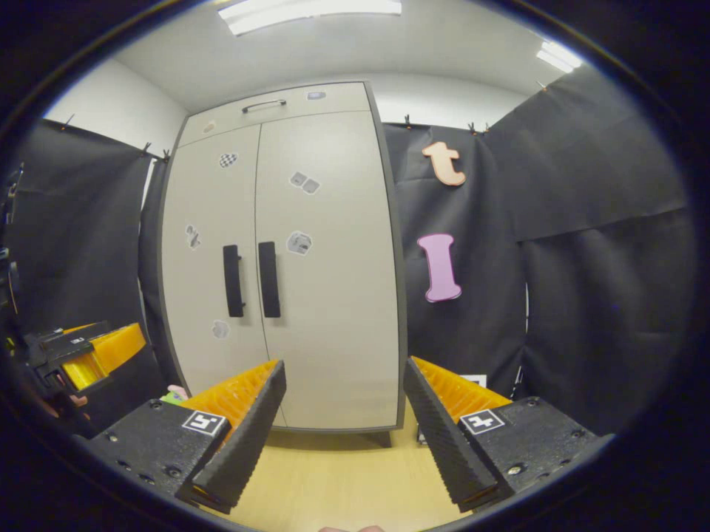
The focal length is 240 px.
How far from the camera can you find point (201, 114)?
435 mm

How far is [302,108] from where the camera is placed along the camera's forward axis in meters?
0.436

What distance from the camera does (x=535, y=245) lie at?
0.905m

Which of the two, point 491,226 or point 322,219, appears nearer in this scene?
point 322,219

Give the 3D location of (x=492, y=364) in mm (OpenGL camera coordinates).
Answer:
(736, -577, -989)

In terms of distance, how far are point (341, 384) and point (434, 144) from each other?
125.9 cm

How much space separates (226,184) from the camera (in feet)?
1.406

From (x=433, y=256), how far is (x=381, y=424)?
0.804 meters

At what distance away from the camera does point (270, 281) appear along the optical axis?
1.339 feet

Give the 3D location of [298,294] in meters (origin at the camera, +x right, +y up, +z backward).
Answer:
(-0.104, -0.059, -0.423)

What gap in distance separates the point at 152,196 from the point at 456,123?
1903mm

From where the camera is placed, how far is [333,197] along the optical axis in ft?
1.403

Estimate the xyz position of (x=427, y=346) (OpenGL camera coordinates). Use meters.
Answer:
(0.345, -0.420, -1.009)

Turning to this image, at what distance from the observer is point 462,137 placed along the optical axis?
3.440ft

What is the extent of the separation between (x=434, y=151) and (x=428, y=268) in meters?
0.687

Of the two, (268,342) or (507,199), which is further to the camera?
(507,199)

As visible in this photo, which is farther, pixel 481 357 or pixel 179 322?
pixel 481 357

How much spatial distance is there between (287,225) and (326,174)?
0.137 metres

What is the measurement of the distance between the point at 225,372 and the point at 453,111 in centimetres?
180.3

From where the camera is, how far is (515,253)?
100.9 centimetres

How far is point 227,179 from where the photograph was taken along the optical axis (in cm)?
42.9
